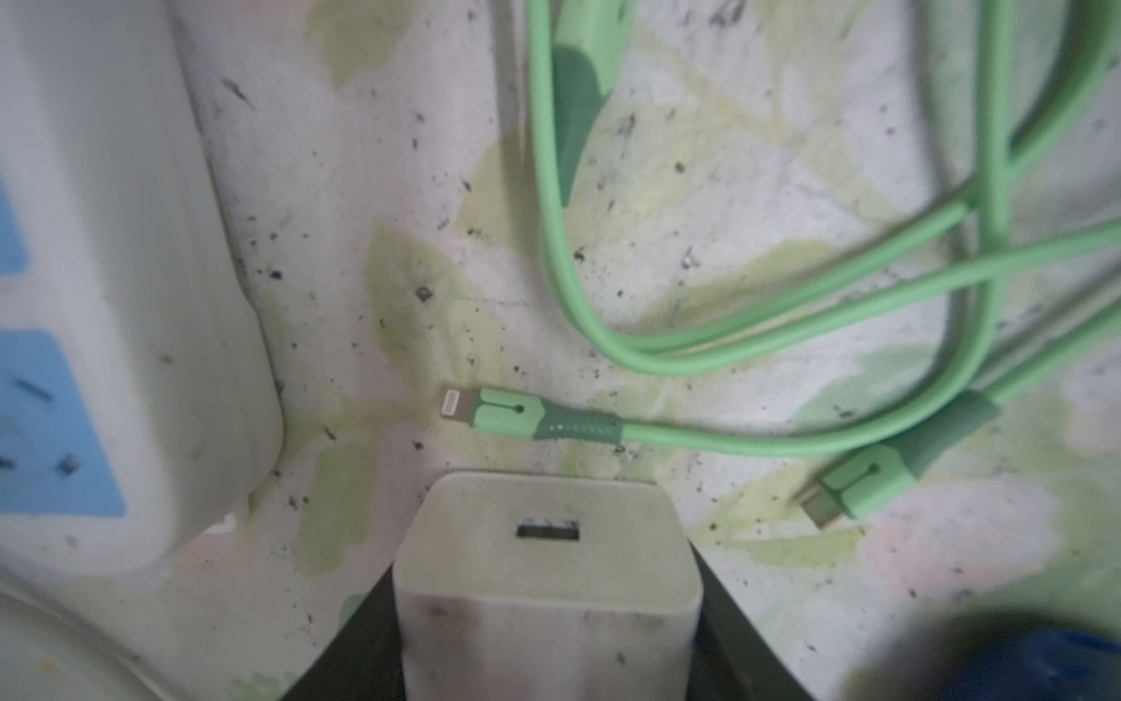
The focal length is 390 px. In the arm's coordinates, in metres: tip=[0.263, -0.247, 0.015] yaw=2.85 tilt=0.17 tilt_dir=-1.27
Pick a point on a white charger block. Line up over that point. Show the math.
White charger block: at (546, 578)
Where the gripper would land: (549, 561)
Error right in the image ≈ 0.001 m
Error up in the image ≈ 0.020 m, ignoring height (the point only appears below the landing spot because of the viewpoint)
Image right, in the arm's axes = (cos(yaw), sin(yaw)) = (cos(2.85), sin(2.85)) = (-0.958, 0.287)
Image up, in the arm's axes = (-sin(yaw), cos(yaw)) = (-0.287, -0.958)
Move = error right × image right + error up × image up = 0.001 × (-0.958, 0.287) + 0.020 × (-0.287, -0.958) = (-0.007, -0.019) m
Target = tip + move = (0.263, -0.247) + (-0.007, -0.019) = (0.256, -0.266) m
Length of the move = √((-0.007)² + (-0.019)²) = 0.02025 m
Lined up before the move (within 0.02 m)? 0.02025 ≥ 0.02, so no
